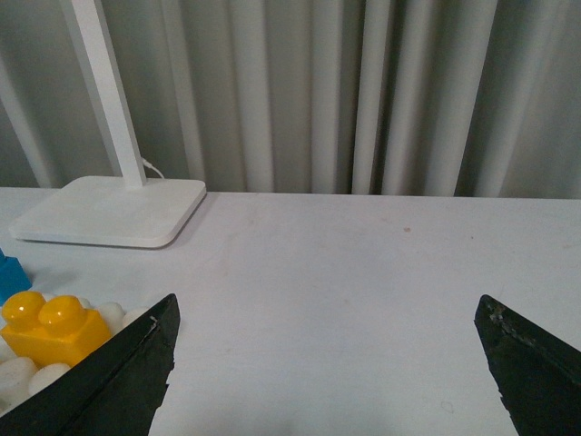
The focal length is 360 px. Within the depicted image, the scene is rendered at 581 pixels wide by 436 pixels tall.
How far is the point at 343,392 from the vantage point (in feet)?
0.880

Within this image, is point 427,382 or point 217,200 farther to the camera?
point 217,200

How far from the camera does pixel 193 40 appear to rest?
1.606 feet

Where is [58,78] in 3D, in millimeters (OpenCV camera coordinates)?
(-348, -215, 536)

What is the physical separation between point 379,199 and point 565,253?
232 mm

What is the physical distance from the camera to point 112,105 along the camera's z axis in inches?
18.11

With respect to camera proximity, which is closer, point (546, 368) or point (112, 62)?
point (546, 368)

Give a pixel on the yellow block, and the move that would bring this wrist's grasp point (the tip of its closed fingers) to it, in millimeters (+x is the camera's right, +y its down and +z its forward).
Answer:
(50,328), offset (-166, 47, 135)

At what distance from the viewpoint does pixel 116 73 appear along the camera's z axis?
1.469 feet

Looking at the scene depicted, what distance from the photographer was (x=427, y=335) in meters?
0.313

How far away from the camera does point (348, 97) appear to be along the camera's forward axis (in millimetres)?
511

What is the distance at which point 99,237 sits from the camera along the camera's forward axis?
0.432 metres

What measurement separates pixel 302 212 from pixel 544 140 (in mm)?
372

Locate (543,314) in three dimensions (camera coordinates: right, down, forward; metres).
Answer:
(0.233, 0.085, 0.331)

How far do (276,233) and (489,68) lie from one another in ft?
1.197

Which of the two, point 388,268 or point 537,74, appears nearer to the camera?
point 388,268

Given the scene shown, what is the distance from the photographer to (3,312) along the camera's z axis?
0.803ft

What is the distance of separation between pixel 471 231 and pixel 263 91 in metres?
0.331
